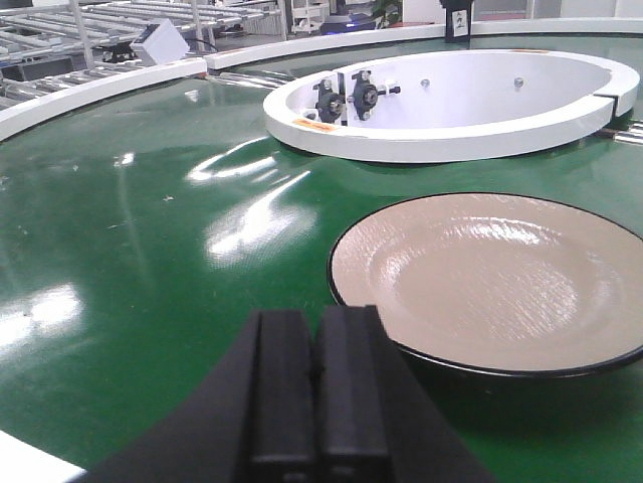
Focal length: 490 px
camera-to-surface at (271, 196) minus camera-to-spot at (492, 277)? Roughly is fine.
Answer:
Estimated 0.22 metres.
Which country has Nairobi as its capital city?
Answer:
Kenya
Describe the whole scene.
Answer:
A shallow beige dish with a dark rim sits on a glossy green surface, with dark gripper fingers reaching in from the bottom. Behind it is a large white ring-shaped object with some small dark parts on its left side. Light reflects off the green surface, and there are metal bars in the background at the upper left.
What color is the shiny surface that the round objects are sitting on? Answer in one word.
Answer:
Green
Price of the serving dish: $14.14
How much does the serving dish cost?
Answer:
$14.14
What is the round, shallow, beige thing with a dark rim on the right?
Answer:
A plate or shallow dish
